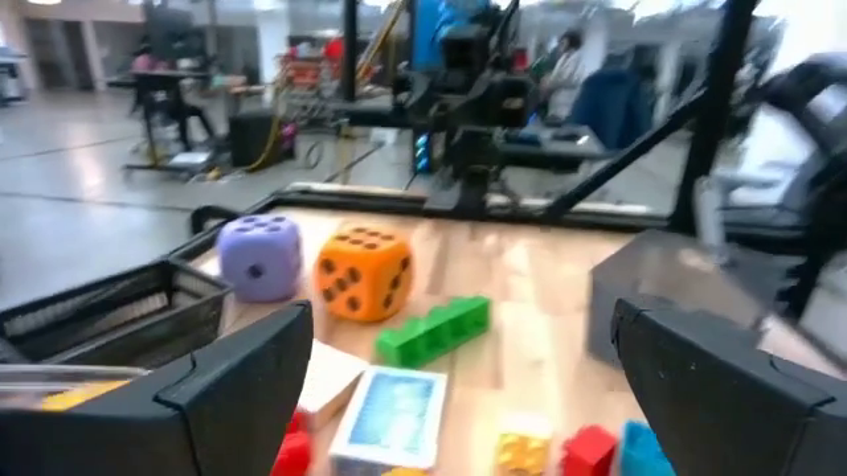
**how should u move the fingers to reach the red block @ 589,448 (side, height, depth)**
Looks like 9.1 cm to the right, 15.7 cm down and 11.0 cm forward.

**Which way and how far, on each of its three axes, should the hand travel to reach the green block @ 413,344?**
Approximately 2.3 cm to the left, 15.5 cm down and 22.3 cm forward.

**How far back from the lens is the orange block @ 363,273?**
The camera is 42.1 cm from the orange block @ 363,273.

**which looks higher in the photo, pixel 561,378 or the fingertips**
The fingertips are higher in the photo.

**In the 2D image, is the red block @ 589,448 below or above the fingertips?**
The red block @ 589,448 appears below the fingertips in the 2D image.

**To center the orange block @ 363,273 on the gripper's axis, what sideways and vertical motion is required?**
To line the gripper up with the orange block @ 363,273 in its own frame, it should move 7.4 cm to the left and 11.6 cm down.

